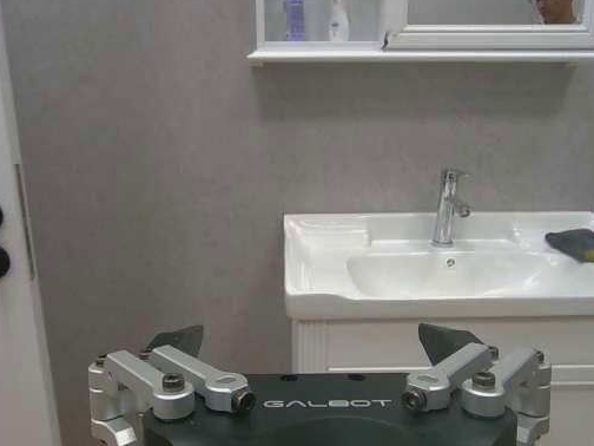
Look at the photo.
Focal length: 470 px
Find the depth of the surface at (x=11, y=438). -> 27.6 inches
how far away is the dark folded towel near (x=583, y=246) from the surface at (x=508, y=139) -> 12.3 inches
Estimate the distance from the camera to the dark folded towel near (x=583, y=246). -> 41.4 inches
How far is the surface at (x=530, y=271) from me, looking through this camera? -> 42.4 inches
Let me know the depth of the surface at (x=508, y=139). -> 46.4 inches
How far from the camera would you say the surface at (x=291, y=210) is? -> 47.3 inches
Estimate the real-world distance between the surface at (x=83, y=162) and the surface at (x=429, y=54). -> 34.2 inches
